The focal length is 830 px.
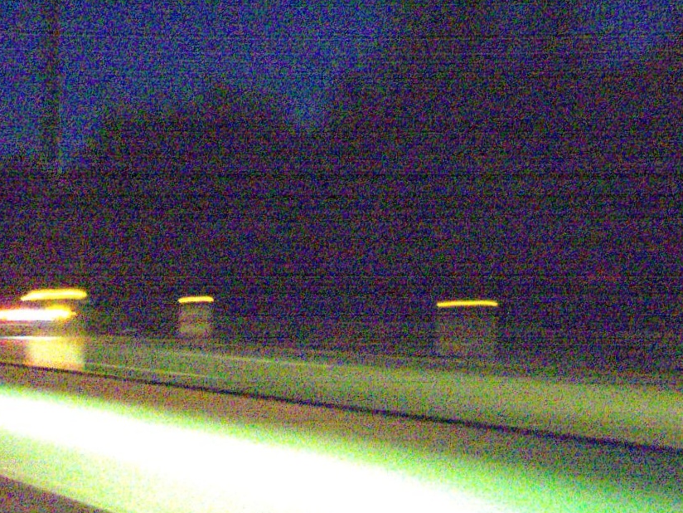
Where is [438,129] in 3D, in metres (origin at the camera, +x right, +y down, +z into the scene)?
(4.10, -5.20, 34.70)

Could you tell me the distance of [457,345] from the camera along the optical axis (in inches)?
991

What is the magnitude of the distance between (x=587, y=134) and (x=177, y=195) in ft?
78.2

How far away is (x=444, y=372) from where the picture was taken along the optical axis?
16914 millimetres

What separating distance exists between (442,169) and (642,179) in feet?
43.0

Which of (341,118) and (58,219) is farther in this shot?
(58,219)

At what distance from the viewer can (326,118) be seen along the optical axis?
47.1 m

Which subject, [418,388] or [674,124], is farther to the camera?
[674,124]

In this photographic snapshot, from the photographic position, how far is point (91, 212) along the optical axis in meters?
52.0

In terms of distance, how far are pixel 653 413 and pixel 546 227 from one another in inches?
779

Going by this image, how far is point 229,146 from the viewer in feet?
155

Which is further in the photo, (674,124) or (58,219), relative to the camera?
(58,219)

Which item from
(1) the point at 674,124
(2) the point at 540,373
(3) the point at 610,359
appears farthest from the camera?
(1) the point at 674,124

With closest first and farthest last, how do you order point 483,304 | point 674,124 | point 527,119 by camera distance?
point 674,124 → point 483,304 → point 527,119

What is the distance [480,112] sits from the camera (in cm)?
3382

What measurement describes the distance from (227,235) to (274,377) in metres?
26.5

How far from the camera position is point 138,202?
51.1 meters

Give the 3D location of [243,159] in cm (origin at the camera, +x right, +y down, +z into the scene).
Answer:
(-494, -477, 4235)

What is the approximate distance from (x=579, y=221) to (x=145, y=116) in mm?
34251

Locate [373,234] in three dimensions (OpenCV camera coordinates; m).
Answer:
(1.27, -0.84, 32.15)

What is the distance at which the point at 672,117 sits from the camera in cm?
2627

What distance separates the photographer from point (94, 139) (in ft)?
181

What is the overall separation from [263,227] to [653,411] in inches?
1161
